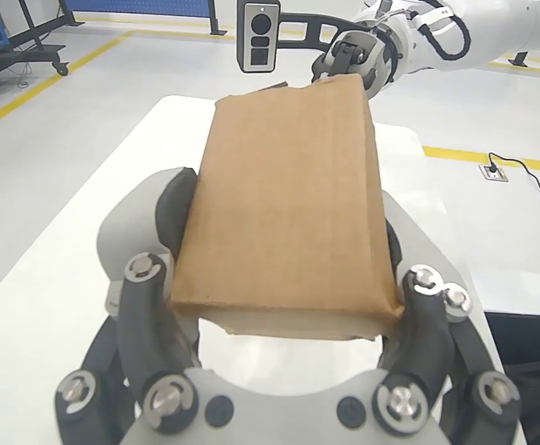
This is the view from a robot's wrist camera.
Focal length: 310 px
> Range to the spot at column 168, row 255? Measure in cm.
approx. 9.4 centimeters
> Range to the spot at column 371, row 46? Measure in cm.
approx. 30.5 centimeters
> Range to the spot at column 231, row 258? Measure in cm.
approx. 9.6 centimeters
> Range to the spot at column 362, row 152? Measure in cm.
approx. 10.3 centimeters
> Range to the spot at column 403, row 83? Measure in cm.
approx. 221.4 centimeters
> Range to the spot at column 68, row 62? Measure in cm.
approx. 231.3 centimeters
